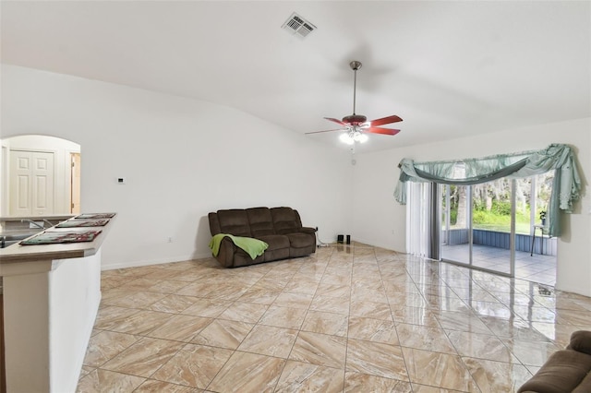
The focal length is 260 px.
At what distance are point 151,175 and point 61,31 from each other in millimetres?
2295

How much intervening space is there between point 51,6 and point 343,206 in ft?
21.0

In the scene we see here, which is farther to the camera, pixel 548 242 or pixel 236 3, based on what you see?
pixel 548 242

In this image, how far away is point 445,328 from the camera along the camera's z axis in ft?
8.72

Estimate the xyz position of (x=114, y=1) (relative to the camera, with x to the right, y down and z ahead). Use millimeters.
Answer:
(-1731, -1873, 2508)

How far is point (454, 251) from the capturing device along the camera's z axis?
18.8ft

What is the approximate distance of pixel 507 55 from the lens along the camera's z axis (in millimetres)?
2705

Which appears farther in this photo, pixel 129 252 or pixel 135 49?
pixel 129 252

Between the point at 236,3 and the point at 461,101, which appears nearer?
the point at 236,3

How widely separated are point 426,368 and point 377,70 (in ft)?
10.5

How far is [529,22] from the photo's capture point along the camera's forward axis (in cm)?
228

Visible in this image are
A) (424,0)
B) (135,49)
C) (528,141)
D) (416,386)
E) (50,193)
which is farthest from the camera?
(50,193)

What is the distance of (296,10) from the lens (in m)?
2.51

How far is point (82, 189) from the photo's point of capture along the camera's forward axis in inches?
164

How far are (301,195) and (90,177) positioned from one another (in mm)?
4210

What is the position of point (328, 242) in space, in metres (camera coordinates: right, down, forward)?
(0.88, 1.23, 7.06)

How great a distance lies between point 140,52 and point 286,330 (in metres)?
3.80

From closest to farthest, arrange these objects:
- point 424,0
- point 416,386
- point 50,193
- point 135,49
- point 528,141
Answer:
point 416,386 < point 424,0 < point 135,49 < point 528,141 < point 50,193

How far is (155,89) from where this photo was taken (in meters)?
4.61

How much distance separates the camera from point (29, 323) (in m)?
1.25

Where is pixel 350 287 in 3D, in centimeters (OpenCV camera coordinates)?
(80, 132, 381)

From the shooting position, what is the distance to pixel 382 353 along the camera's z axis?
222 cm

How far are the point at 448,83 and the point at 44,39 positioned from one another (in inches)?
194
